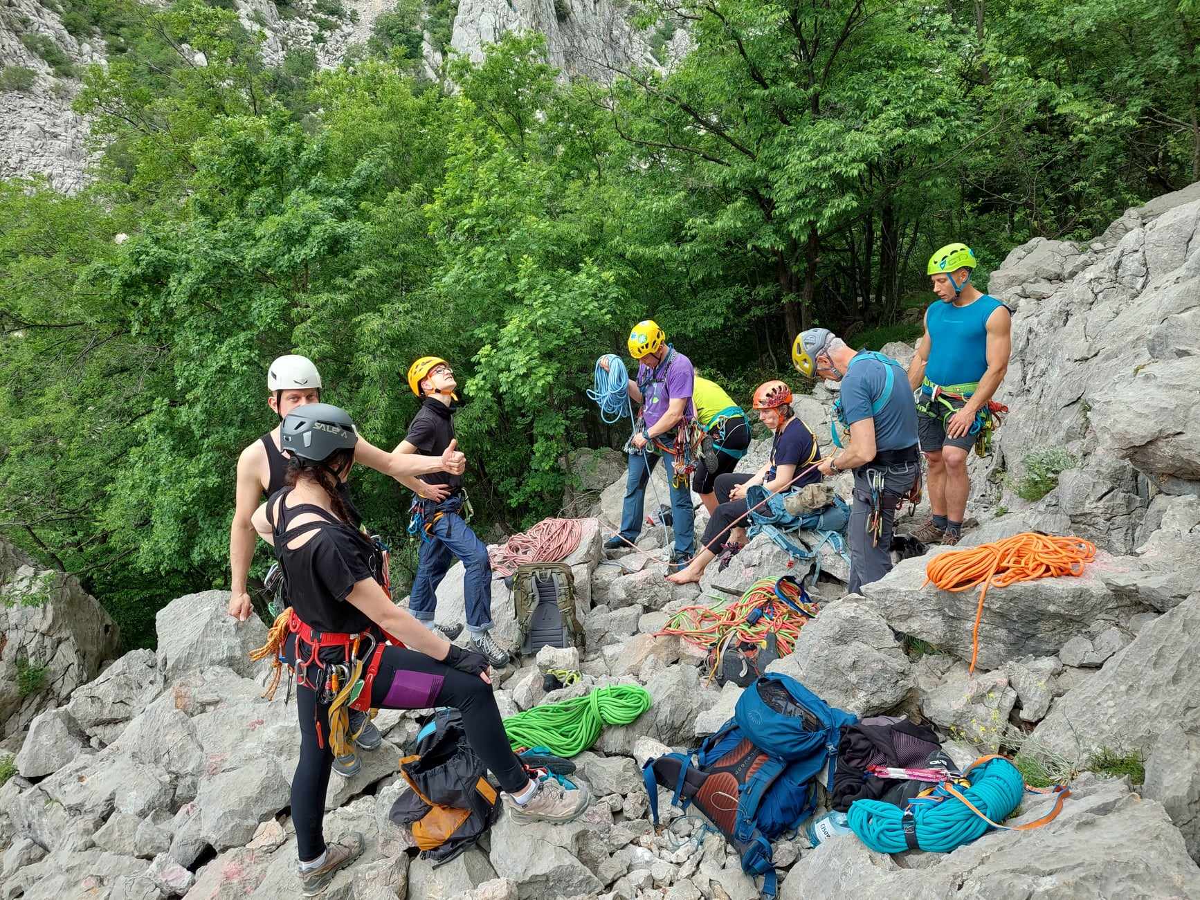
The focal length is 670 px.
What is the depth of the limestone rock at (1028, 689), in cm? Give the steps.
Endpoints: (1031, 657), (1031, 722)
Real span ≈ 31.1 cm
Apparent span = 722 - 657 = 65 px
Depth = focal length * real span / apparent span = 670 * 31.1 / 65 = 320.6 cm
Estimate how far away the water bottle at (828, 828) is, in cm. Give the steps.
Endpoints: (800, 832), (846, 814)
Real span ≈ 20.4 cm
Apparent span = sqrt((846 - 800)^2 + (832 - 814)^2) = 49 px
Depth = focal length * real span / apparent span = 670 * 20.4 / 49 = 278.9 cm
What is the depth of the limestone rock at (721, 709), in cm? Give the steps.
Endpoints: (740, 687), (696, 737)
Real span ≈ 35.4 cm
Apparent span = sqrt((740 - 696)^2 + (737 - 687)^2) = 67 px
Depth = focal length * real span / apparent span = 670 * 35.4 / 67 = 354.0 cm
